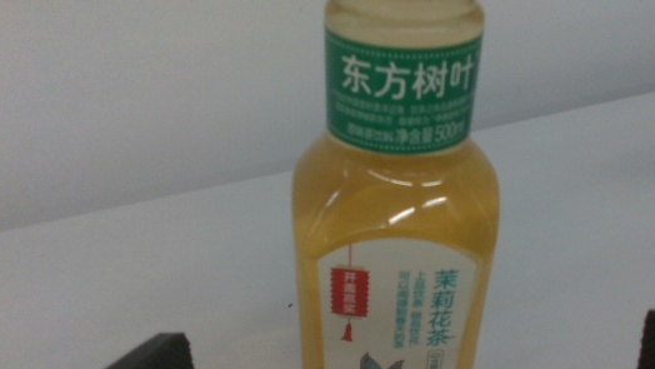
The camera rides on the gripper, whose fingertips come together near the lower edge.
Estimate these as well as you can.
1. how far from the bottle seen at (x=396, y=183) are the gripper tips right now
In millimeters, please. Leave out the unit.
58
